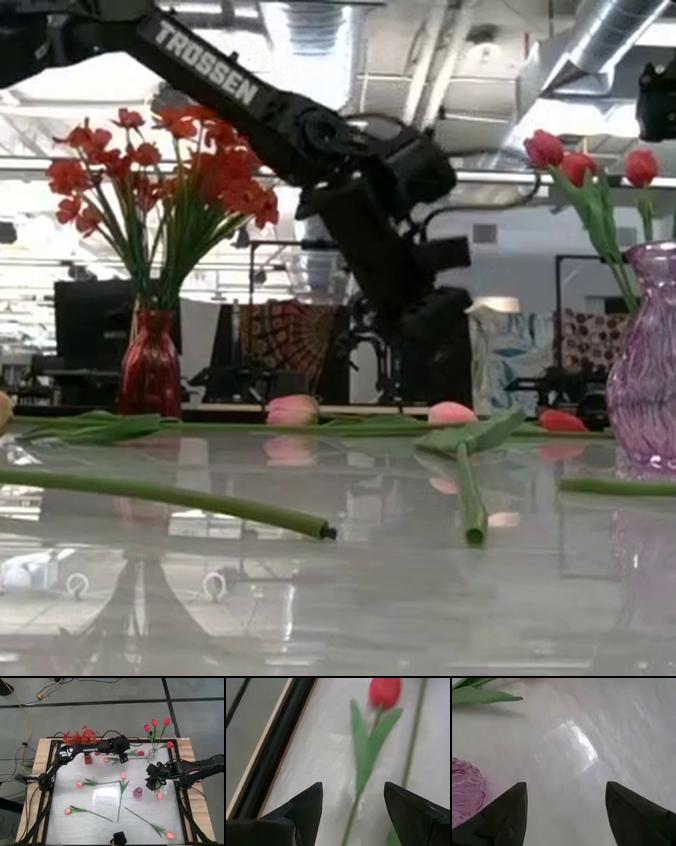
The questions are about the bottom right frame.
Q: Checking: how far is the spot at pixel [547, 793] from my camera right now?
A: Roughly 22.1 centimeters.
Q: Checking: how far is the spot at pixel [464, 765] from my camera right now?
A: Roughly 18.1 centimeters.
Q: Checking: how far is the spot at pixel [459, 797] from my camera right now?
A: Roughly 16.1 centimeters.
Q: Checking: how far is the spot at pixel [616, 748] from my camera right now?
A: Roughly 22.7 centimeters.
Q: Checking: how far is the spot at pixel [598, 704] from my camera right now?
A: Roughly 23.4 centimeters.
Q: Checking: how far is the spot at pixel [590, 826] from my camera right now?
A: Roughly 21.6 centimeters.
